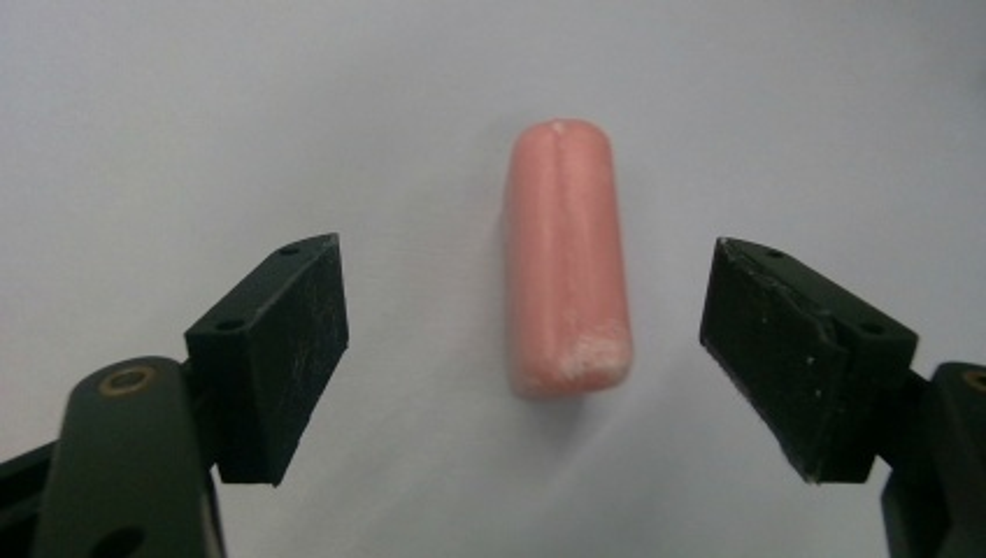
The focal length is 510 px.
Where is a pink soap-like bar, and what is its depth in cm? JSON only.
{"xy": [570, 315], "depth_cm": 12.8}
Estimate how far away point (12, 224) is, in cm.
18.3
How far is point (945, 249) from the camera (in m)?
0.200
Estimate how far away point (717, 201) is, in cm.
20.0
